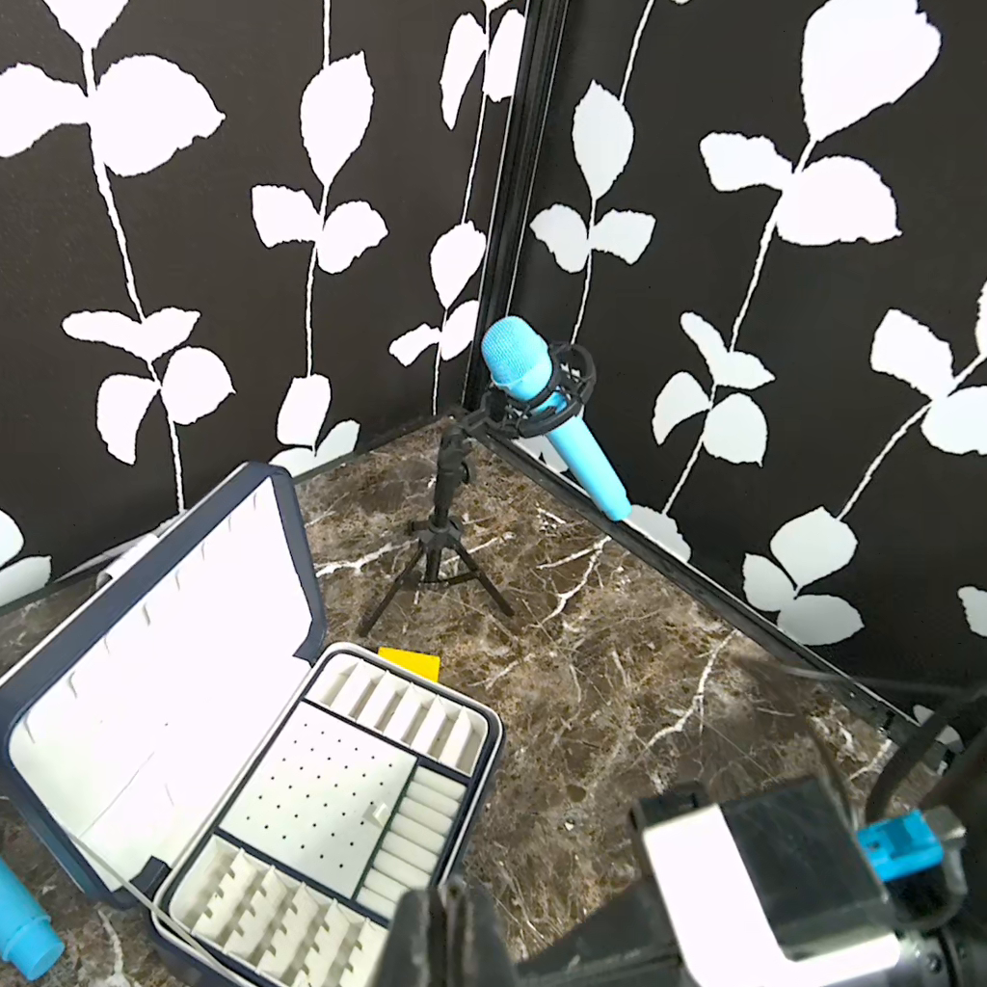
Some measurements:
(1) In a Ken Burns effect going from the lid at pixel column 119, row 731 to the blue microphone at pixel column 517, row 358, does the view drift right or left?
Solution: right
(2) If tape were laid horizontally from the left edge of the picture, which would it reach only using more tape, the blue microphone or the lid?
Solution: the blue microphone
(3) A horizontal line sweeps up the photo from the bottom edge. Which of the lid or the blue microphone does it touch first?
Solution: the lid
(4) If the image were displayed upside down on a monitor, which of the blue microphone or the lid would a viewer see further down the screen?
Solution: the blue microphone
